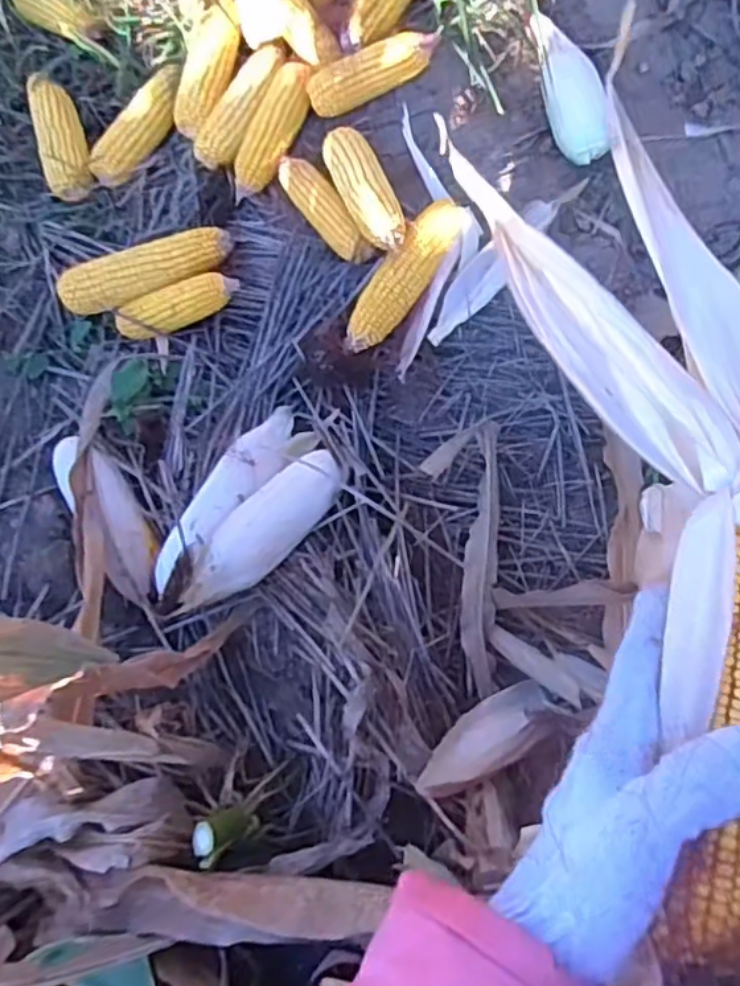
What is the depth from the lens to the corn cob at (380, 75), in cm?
88.3
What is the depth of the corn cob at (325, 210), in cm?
85.6
